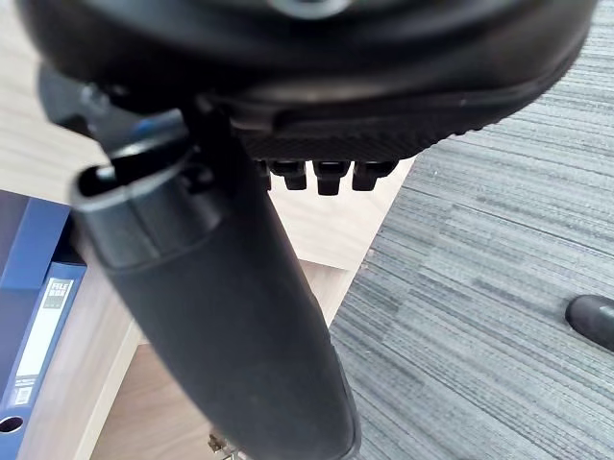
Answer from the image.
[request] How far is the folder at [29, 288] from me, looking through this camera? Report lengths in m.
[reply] The depth is 0.321 m.
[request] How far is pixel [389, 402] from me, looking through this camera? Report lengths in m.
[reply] The depth is 0.563 m.
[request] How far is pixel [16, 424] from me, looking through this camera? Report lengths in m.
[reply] The depth is 0.366 m.
